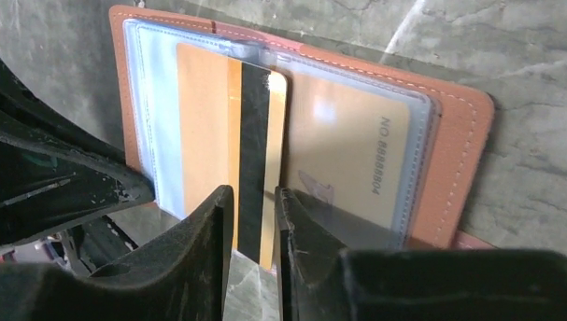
Operator: Which is the more faraway one, the spot at pixel (437, 66) or the spot at pixel (85, 271)? Reply in plain English.
Robot: It would be the spot at pixel (85, 271).
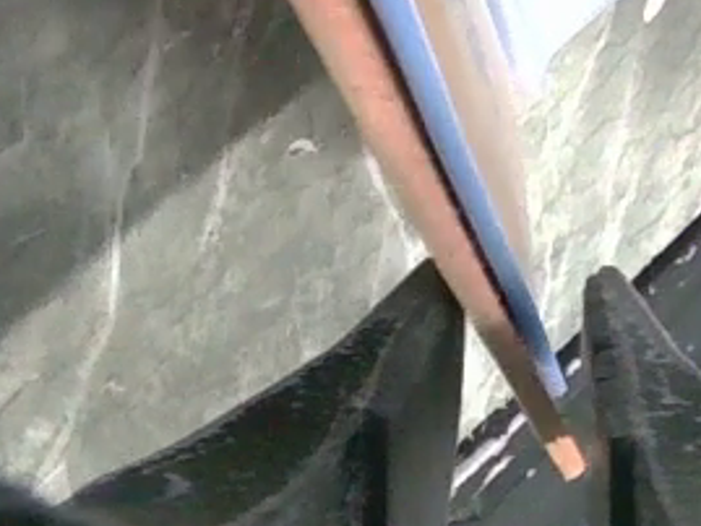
Operator: Which is the more faraway one, the spot at pixel (488, 365) or the spot at pixel (6, 50)? Reply in plain English.
Robot: It would be the spot at pixel (488, 365).
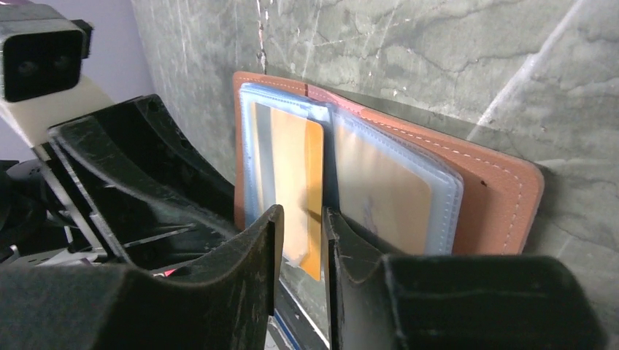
Operator: Which is the more faraway one, the spot at pixel (532, 251) or the spot at pixel (291, 82)? Reply in plain English.
Robot: It would be the spot at pixel (291, 82).
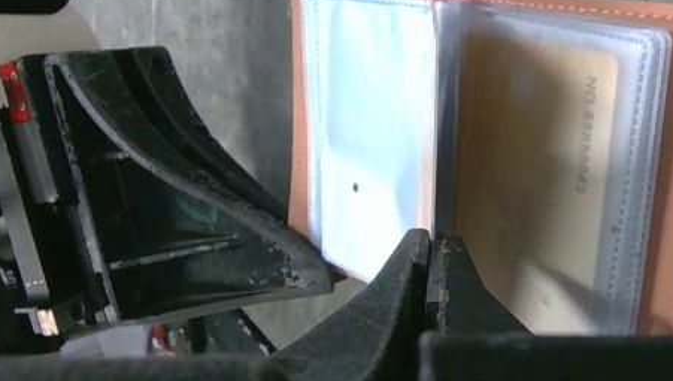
Operator: Which is the more faraway one, the spot at pixel (634, 224) or the spot at pixel (442, 139)? Reply in plain English.
Robot: It would be the spot at pixel (442, 139).
